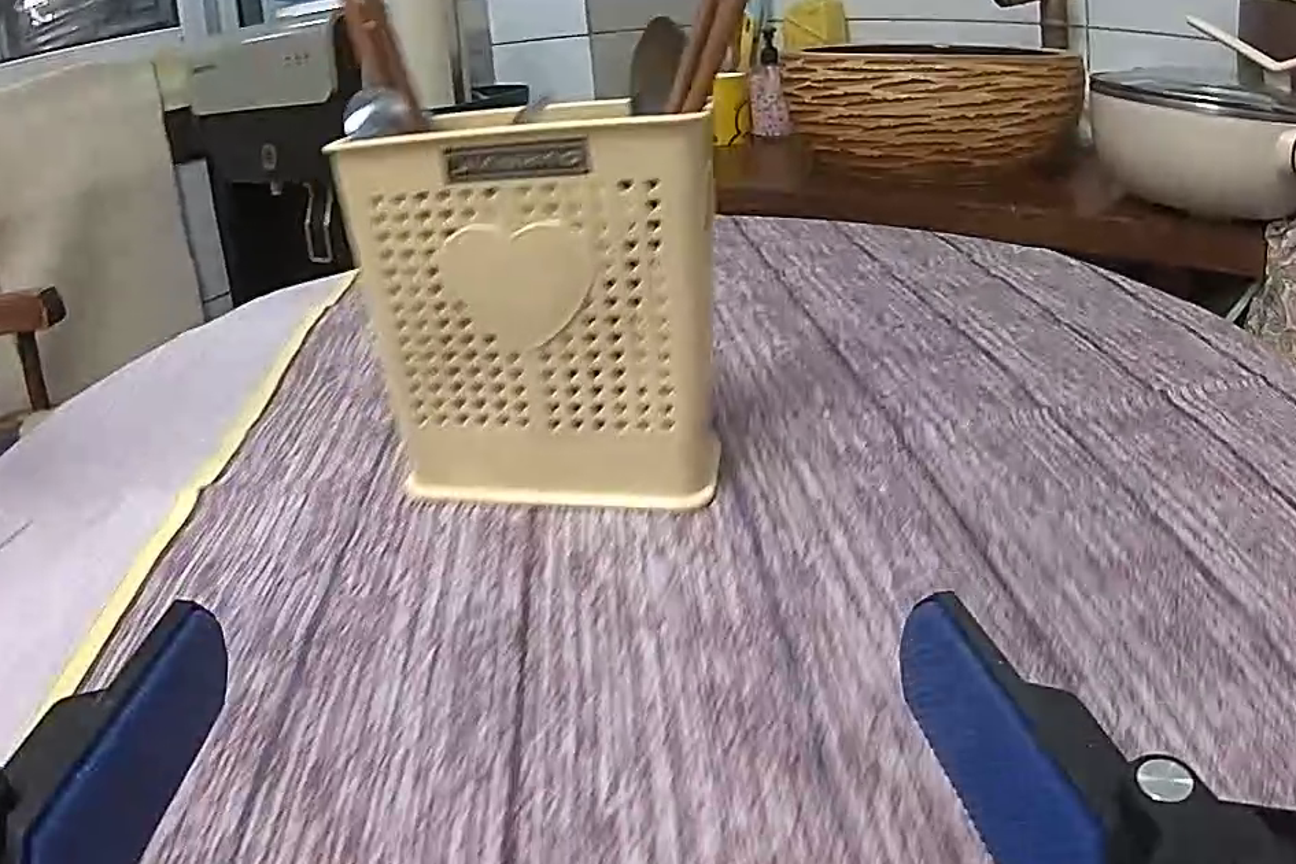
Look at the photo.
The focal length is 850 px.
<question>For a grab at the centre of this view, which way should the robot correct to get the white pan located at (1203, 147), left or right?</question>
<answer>Right</answer>
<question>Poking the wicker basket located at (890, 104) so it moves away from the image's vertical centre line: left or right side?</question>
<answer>Left</answer>
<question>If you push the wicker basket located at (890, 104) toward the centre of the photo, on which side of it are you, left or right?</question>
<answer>Right</answer>
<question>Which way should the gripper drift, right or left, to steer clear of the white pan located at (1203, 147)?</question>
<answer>Left</answer>
